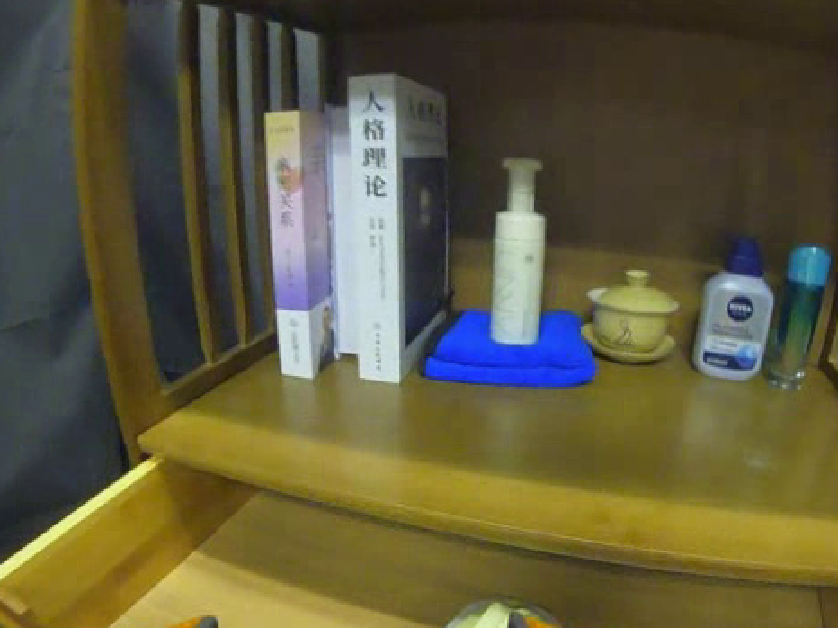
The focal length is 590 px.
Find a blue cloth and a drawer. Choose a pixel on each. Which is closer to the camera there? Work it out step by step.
Blue cloth: at (473, 360), depth: about 43.8 cm
Drawer: at (329, 585), depth: about 38.4 cm
Depths: 38.4 < 43.8
Closer to the camera: drawer
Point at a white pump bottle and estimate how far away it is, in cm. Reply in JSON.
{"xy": [520, 231], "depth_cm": 44.4}
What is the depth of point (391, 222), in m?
0.388
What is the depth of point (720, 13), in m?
0.312
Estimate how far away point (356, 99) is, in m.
0.356
